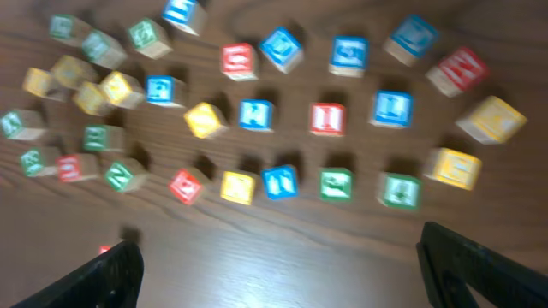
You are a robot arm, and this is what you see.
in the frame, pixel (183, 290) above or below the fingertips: below
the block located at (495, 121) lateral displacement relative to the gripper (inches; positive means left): -8
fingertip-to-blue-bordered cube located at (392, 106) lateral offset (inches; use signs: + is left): -5
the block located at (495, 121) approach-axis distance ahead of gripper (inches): 7
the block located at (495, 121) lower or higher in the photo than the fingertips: higher
